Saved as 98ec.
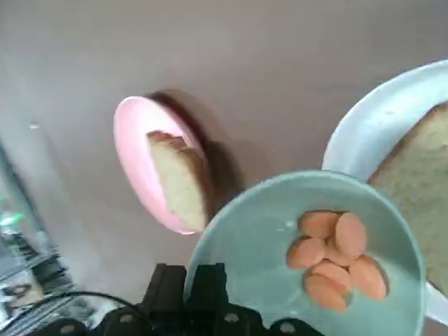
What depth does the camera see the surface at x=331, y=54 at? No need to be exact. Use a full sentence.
Measured from the camera, the surface at x=331, y=54 is 0.24 metres away.

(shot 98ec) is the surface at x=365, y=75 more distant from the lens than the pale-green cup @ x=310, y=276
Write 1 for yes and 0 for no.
1

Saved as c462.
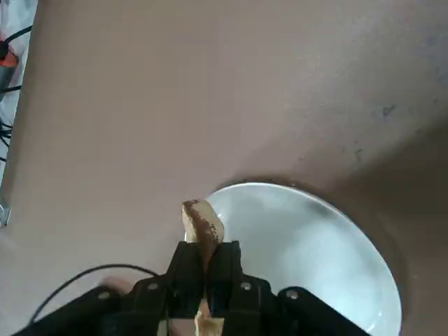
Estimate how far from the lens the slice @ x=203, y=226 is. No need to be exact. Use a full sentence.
From where the picture was taken, the slice @ x=203, y=226 is about 0.14 metres away.

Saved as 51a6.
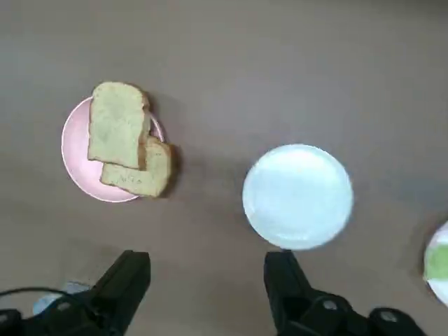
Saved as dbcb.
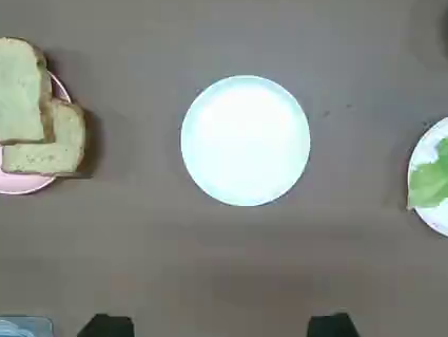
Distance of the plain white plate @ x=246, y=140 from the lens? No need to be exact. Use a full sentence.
Relative to the camera, the plain white plate @ x=246, y=140 sits at a depth of 0.60 metres.

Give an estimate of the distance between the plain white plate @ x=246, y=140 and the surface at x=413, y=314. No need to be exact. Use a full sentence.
The direct distance between the plain white plate @ x=246, y=140 and the surface at x=413, y=314 works out to 0.37 metres.

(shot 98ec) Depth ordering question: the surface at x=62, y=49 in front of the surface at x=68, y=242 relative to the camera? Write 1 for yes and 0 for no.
1

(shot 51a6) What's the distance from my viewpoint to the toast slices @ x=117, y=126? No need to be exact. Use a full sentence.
The toast slices @ x=117, y=126 have a depth from the camera of 0.46 metres.

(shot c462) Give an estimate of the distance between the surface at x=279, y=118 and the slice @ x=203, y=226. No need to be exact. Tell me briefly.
The surface at x=279, y=118 and the slice @ x=203, y=226 are 0.10 metres apart.

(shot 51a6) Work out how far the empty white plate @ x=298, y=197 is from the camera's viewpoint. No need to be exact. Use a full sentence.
The camera is separated from the empty white plate @ x=298, y=197 by 0.48 metres.

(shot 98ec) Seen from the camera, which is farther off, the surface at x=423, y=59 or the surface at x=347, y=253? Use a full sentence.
When the surface at x=423, y=59 and the surface at x=347, y=253 are compared by camera distance, the farther is the surface at x=423, y=59.

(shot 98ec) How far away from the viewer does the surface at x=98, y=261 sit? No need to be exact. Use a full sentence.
The distance from the camera to the surface at x=98, y=261 is 1.07 metres.

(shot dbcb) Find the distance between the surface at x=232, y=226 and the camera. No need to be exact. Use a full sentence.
From the lens, the surface at x=232, y=226 is about 0.61 metres away.

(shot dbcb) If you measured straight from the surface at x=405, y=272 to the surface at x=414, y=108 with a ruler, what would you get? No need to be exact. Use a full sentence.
The straight-line distance between the surface at x=405, y=272 and the surface at x=414, y=108 is 0.25 metres.

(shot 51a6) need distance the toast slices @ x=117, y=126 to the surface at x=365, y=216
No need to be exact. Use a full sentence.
The direct distance between the toast slices @ x=117, y=126 and the surface at x=365, y=216 works out to 0.46 metres.

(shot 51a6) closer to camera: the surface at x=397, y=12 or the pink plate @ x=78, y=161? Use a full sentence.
The nearer to the camera, of the surface at x=397, y=12 and the pink plate @ x=78, y=161, is the surface at x=397, y=12.

